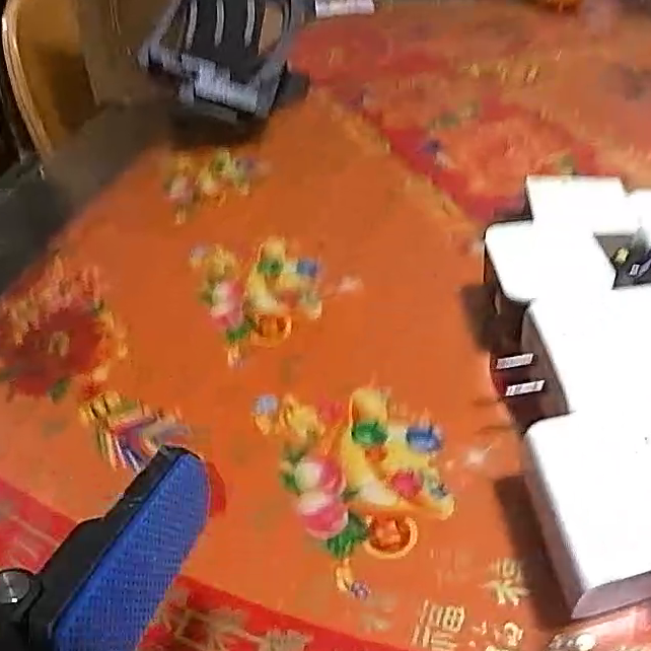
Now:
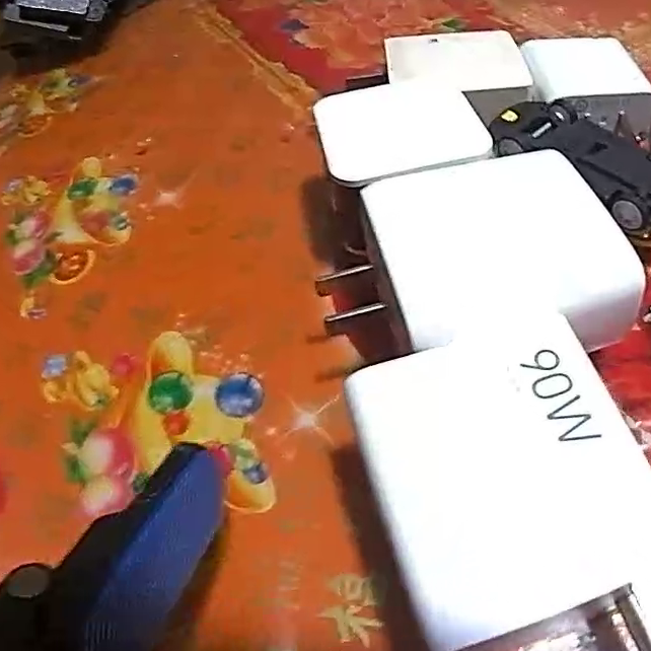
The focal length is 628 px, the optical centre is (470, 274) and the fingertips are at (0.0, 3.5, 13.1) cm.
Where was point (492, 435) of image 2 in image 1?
[624, 471]
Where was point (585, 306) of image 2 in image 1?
out of view
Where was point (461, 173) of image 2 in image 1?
[598, 299]
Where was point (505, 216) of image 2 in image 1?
[627, 331]
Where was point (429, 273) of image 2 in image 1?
[579, 365]
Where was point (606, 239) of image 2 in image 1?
out of view
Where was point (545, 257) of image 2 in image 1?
out of view
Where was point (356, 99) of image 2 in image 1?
[513, 232]
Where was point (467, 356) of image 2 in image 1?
[605, 419]
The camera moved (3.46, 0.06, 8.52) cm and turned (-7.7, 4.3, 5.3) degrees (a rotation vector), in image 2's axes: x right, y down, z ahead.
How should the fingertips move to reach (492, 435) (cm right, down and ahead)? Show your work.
Match in image 1: (624, 471)
Lens distortion: too large to triangulate
Depth by eye ~ 12.3 cm
Right of the camera = (x - centre x) * depth / focal length = (492 - 470) * 12.3 / 628 = 0.4 cm
Down from the camera = (y - centre y) * depth / focal length = (435 - 274) * 12.3 / 628 = 3.2 cm
From the fingertips = (right, down, depth) - fingertips = (0.4, 3.2, 12.3) - (0.0, 3.5, 13.1) = (0.4, -0.3, -0.8) cm
Is that point where the fingertips would close? yes
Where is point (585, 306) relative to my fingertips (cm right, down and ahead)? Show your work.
Match in image 1: out of view, so can't triangulate
Depth by eye ~ 15.1 cm
Right of the camera = (x - centre x) * depth / focal length = (585 - 470) * 15.1 / 628 = 2.8 cm
Down from the camera = (y - centre y) * depth / focal length = (306 - 274) * 15.1 / 628 = 0.8 cm
From the fingertips = (right, down, depth) - fingertips = (2.8, 0.8, 15.1) - (0.0, 3.5, 13.1) = (2.8, -2.7, 2.0) cm
Is that point where the fingertips would close? no
